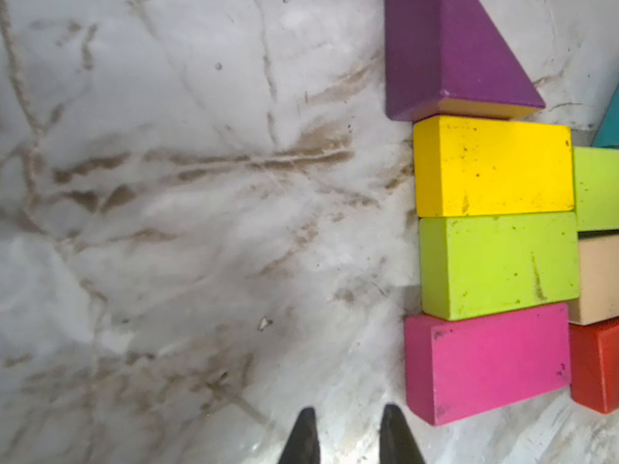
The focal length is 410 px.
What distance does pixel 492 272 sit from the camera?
0.129 meters

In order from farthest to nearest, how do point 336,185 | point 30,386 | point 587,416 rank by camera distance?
point 587,416 > point 336,185 > point 30,386

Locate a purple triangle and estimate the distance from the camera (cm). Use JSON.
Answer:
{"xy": [447, 44], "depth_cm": 10.4}

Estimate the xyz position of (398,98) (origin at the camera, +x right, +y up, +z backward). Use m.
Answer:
(0.028, 0.039, -0.124)

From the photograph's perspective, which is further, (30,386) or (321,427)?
(321,427)

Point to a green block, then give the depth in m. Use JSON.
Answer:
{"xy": [499, 267], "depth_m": 0.130}

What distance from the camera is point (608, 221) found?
0.148 metres

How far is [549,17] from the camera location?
0.156 metres

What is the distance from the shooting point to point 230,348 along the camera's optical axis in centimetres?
11.7

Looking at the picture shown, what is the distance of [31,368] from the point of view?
10.3 cm

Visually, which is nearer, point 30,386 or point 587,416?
point 30,386

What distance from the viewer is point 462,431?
0.476 ft

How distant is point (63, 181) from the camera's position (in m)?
0.103

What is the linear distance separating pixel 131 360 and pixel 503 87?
0.120m

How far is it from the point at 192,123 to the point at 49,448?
7.8cm

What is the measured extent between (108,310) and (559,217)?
0.469 ft

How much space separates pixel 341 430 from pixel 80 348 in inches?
2.93

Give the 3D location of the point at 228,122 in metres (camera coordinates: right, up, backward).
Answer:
(-0.022, 0.029, -0.115)

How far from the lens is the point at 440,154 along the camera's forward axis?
0.122 m
